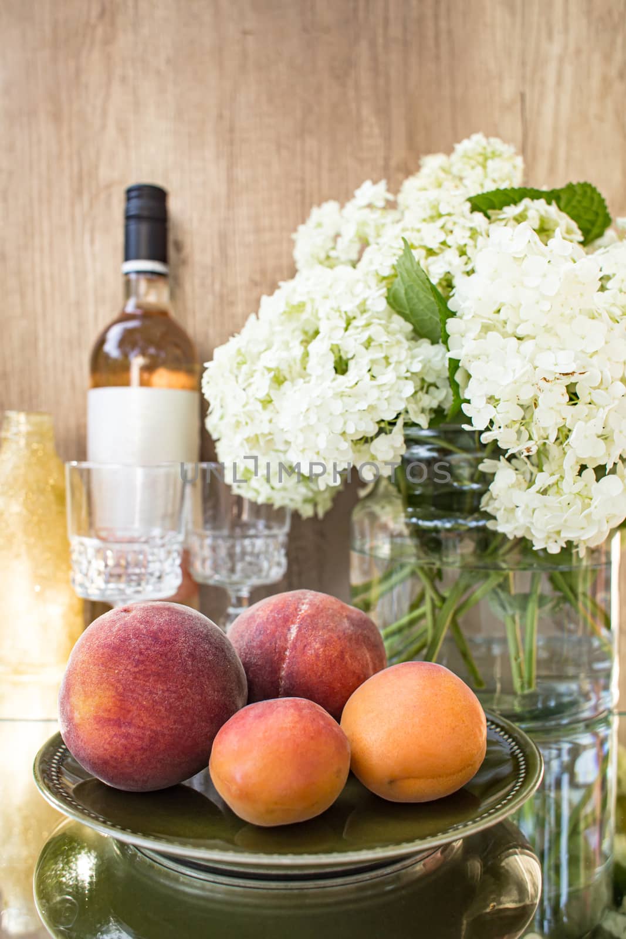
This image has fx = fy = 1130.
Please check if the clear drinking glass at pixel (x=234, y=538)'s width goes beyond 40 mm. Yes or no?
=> Yes.
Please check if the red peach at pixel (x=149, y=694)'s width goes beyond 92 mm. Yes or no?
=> No.
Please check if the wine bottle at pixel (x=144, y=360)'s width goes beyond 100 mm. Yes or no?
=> No.
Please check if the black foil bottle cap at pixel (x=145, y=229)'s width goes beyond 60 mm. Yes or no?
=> No.
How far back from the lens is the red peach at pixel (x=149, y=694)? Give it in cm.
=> 48.3 cm.
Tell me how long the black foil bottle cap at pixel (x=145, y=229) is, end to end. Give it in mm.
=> 58 mm.
